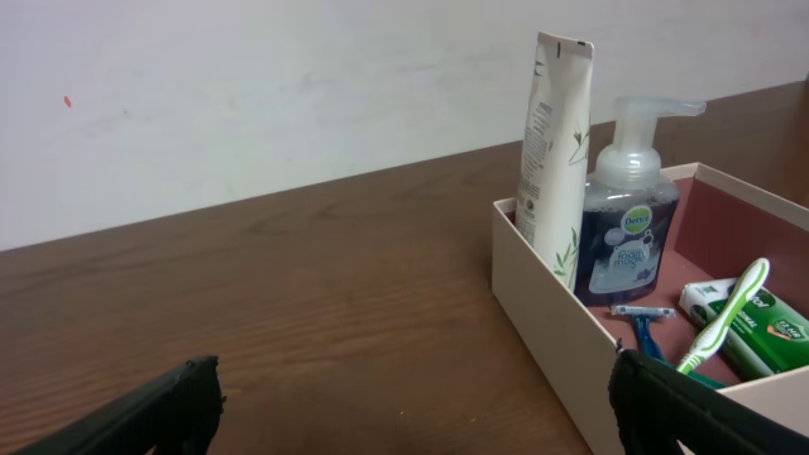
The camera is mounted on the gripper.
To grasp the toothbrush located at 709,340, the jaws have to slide right.
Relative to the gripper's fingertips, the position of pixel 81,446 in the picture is lower.
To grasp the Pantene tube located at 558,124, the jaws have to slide right.
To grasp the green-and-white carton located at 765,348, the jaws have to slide right.
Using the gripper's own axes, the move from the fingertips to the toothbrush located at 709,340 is 201 mm right, 114 mm down and 139 mm forward.
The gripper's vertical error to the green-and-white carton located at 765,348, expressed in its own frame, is 109 mm down.
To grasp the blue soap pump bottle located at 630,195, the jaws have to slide right.
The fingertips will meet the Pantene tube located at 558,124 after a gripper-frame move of 89 mm right, 21 mm up and 174 mm forward.
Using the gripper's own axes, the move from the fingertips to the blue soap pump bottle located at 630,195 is 157 mm right, 34 mm down and 199 mm forward.
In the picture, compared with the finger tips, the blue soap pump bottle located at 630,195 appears higher.
